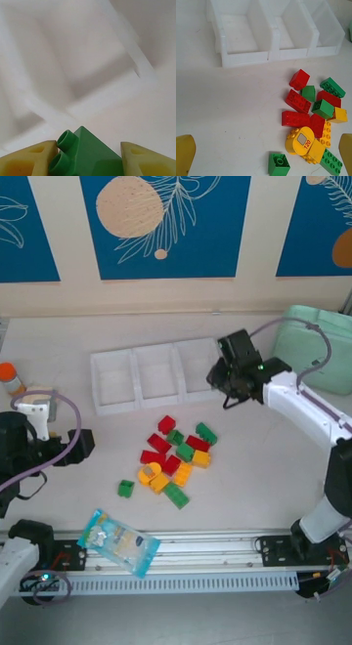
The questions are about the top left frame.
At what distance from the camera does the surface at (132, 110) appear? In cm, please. The surface at (132, 110) sits about 23.4 centimetres away.
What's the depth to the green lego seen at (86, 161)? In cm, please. Approximately 7.4 centimetres.
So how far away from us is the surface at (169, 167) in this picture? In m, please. Its depth is about 0.068 metres.
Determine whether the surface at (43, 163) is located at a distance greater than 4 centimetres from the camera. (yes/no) yes
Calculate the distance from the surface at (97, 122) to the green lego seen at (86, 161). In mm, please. About 181 millimetres apart.
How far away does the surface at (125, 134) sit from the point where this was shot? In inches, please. The depth is 9.4 inches.
